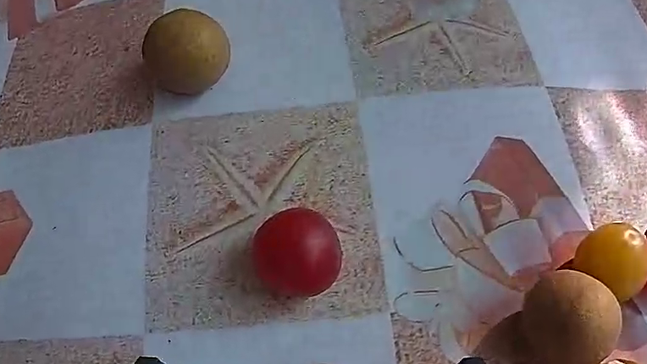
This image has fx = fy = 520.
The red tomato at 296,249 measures 2.1 cm across.
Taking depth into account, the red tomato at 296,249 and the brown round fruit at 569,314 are 6.5 cm apart.
